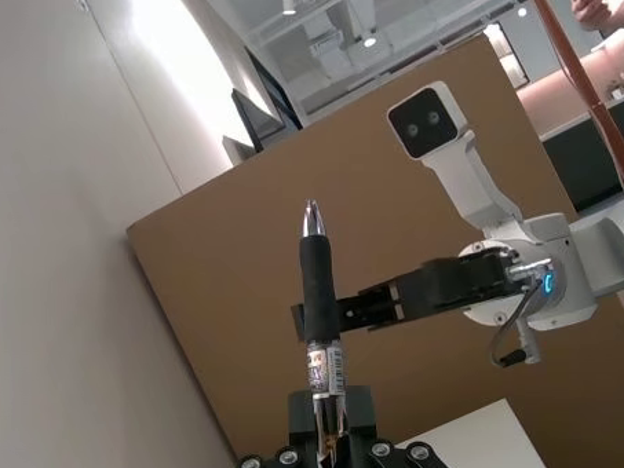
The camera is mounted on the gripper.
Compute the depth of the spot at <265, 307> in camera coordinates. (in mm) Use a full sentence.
Looking through the camera, the spot at <265, 307> is about 910 millimeters away.

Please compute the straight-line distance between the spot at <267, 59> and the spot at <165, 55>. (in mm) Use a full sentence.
The segment joining the spot at <267, 59> and the spot at <165, 55> has a length of 2657 millimeters.

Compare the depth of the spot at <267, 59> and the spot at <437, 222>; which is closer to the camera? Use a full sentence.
Of the spot at <267, 59> and the spot at <437, 222>, the camera is closer to the spot at <437, 222>.

